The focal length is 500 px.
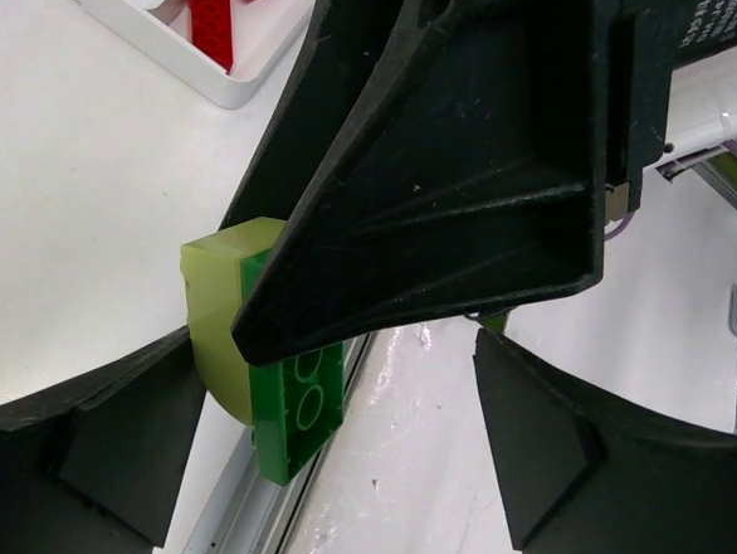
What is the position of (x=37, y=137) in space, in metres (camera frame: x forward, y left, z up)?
(0.337, 0.230, 0.096)

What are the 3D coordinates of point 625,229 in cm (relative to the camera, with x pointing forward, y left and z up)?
(61.4, -31.9, 5.8)

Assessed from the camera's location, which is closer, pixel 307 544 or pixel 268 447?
pixel 268 447

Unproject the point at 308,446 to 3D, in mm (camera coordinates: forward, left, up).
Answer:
(138, 17, -48)

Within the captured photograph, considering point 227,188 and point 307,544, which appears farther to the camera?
point 227,188

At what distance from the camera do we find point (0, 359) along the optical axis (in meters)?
0.299

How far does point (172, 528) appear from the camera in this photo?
321mm

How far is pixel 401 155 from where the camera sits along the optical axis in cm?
9.4

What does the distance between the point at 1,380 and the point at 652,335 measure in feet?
2.103

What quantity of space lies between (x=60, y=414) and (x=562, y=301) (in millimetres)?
529

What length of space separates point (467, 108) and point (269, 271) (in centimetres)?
5.0

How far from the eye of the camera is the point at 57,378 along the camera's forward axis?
1.019ft

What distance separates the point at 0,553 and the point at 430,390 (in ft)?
1.261

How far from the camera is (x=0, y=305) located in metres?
0.305

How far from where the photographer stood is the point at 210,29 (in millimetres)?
393

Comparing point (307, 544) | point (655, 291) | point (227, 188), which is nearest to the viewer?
point (307, 544)

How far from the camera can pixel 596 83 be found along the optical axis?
84 mm

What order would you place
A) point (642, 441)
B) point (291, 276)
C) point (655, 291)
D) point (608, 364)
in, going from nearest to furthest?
1. point (642, 441)
2. point (291, 276)
3. point (608, 364)
4. point (655, 291)

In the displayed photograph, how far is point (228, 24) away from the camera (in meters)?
0.399

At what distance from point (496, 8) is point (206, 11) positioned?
38.5 cm

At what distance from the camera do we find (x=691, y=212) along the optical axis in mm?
690

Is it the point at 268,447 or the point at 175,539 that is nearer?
the point at 268,447

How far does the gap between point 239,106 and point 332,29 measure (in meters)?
0.310
